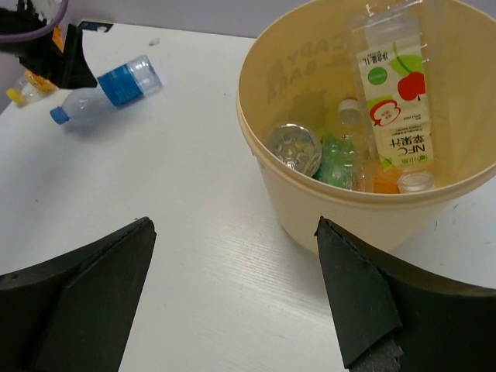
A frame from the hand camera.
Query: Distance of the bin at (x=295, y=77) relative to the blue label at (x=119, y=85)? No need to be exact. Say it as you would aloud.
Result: Thirty-nine centimetres.
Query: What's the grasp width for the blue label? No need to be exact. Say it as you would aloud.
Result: Six centimetres.
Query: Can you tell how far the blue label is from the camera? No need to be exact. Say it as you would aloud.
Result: Sixty centimetres.
